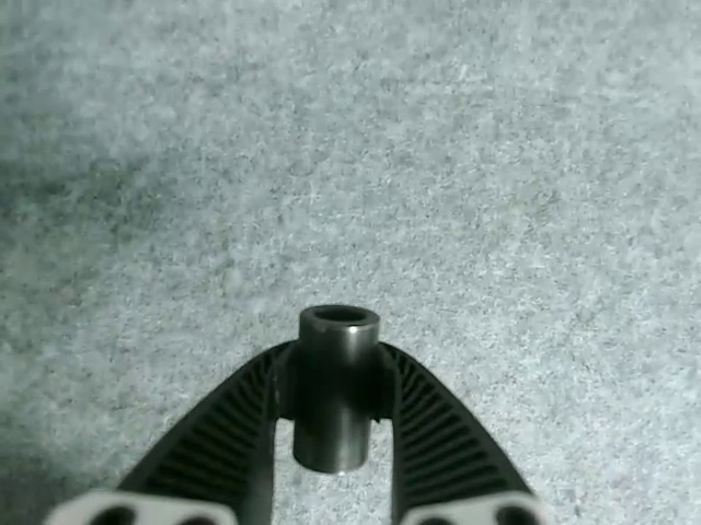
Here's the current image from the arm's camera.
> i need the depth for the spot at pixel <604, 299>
Roughly 26.0 cm from the viewpoint.
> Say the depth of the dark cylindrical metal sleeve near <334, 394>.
Looks like 11.8 cm.
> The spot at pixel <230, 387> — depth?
Estimated at 10.4 cm.
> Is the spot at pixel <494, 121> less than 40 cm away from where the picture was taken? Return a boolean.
True
